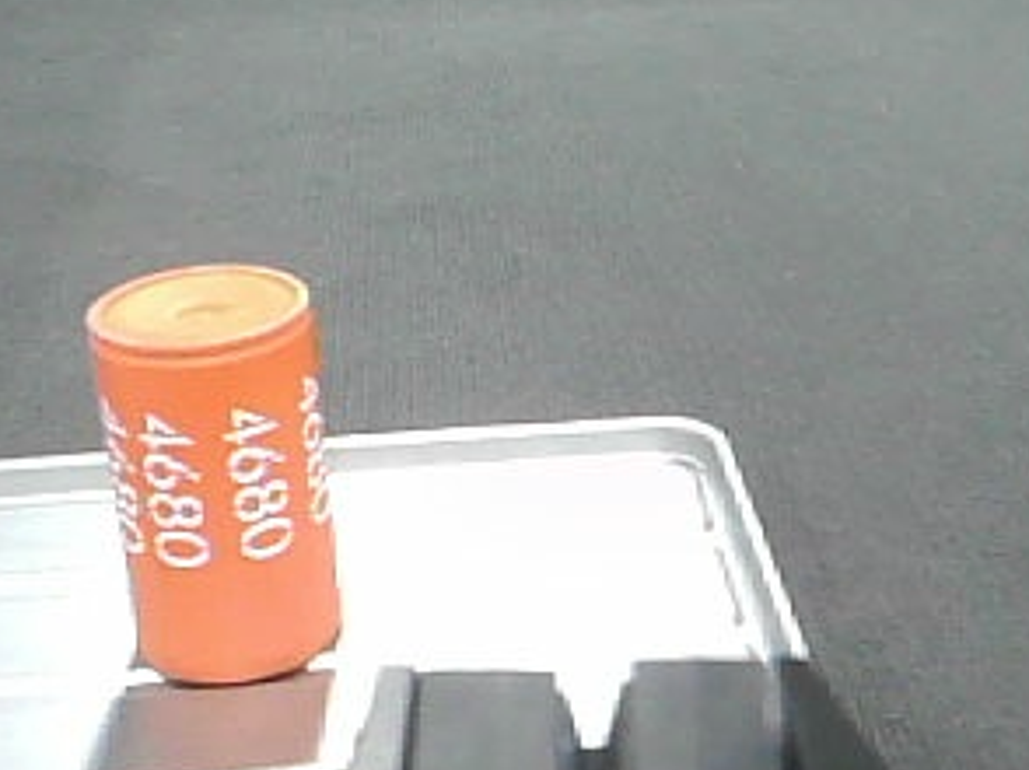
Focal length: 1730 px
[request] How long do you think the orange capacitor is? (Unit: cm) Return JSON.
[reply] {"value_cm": 9.2}
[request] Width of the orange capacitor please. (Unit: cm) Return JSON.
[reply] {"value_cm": 4.4}
